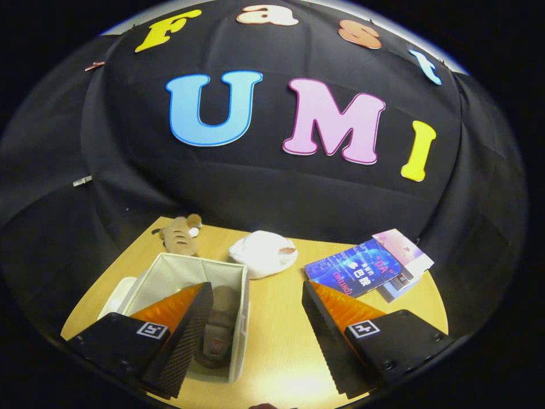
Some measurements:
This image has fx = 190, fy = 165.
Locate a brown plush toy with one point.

(179,234)

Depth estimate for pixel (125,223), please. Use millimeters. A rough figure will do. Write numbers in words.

Seven hundred fifty-four millimetres.

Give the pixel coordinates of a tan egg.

Not in this picture.

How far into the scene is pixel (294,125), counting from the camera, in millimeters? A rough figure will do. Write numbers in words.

Five hundred fifty-seven millimetres.

